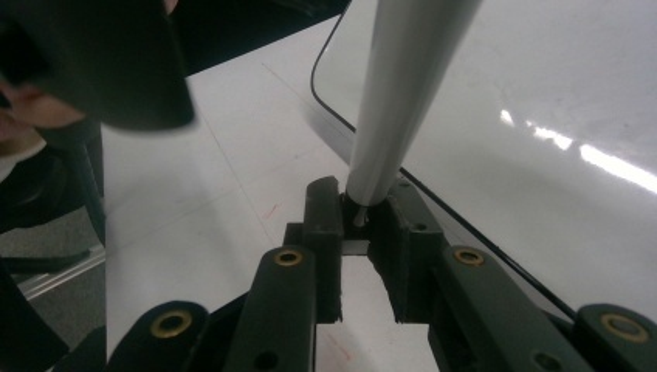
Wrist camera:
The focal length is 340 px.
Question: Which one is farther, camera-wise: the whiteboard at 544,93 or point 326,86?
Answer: point 326,86

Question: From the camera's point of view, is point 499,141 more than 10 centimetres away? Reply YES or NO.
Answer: YES

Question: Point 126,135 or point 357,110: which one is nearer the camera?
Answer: point 357,110

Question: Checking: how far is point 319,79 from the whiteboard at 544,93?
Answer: 16.8 centimetres

